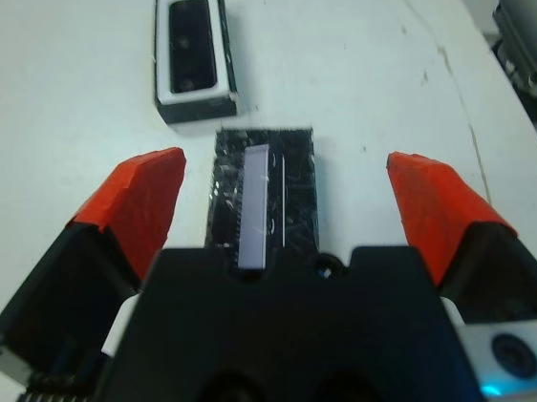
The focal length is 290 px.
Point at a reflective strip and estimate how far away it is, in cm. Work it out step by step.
Position in the image: (253, 203)
Endpoints: (241, 206), (266, 207)
Apparent size = √((266 - 241)² + (207 - 206)²) = 25 px
Actual size ≈ 1.2 cm
Distance from the camera = focal length × actual size / apparent size = 290 × 1.2 / 25 = 13.9 cm
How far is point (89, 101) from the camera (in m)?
0.201
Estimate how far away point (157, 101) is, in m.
0.173
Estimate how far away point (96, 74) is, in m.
0.210
